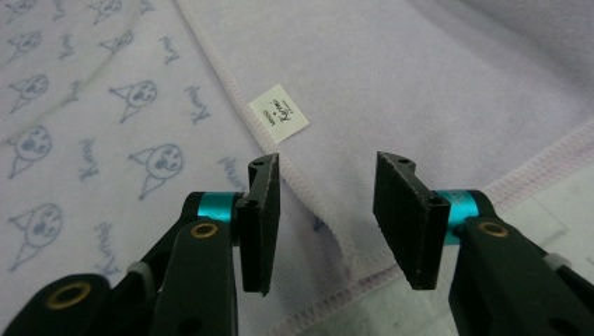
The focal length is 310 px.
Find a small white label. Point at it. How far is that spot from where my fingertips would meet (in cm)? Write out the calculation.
Where the fingertips would meet: pixel (320, 185), depth: about 11.2 cm
Small white label: pixel (278, 114), depth: about 16.6 cm
Forward = object depth - fingertip depth = 16.6 - 11.2 = 5.4 cm
Right of the fingertips: about -1.9 cm
Down from the fingertips: about -3.6 cm
Distance = sqrt(forward^2 + right^2 + down^2) = sqrt(5.4^2 + (-1.9)^2 + (-3.6)^2) = 6.8 cm
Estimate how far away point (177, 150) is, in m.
0.17
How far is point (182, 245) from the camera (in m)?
0.06
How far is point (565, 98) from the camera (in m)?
0.14
